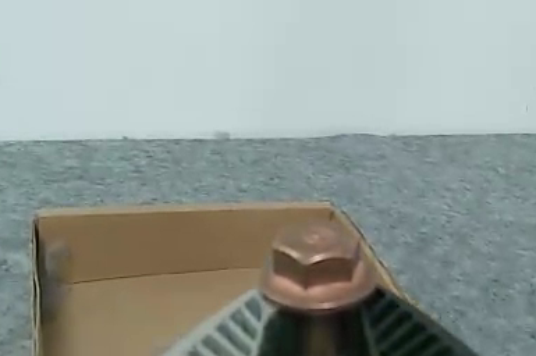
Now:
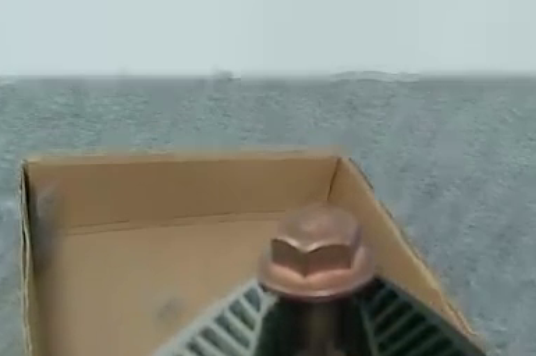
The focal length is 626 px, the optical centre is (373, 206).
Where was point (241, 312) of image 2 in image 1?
on the gripper
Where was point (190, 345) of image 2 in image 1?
on the gripper
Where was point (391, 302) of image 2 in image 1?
on the gripper
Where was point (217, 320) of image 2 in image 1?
on the gripper
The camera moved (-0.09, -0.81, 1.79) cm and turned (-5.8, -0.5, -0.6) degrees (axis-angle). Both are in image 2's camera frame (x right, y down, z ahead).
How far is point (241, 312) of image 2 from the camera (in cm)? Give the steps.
Same point in image 1: it moves with the camera, so can't triangulate
Depth ≈ 11.0 cm
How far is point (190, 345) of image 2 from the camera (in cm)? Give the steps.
Same point in image 1: it moves with the camera, so can't triangulate
Depth ≈ 10.1 cm
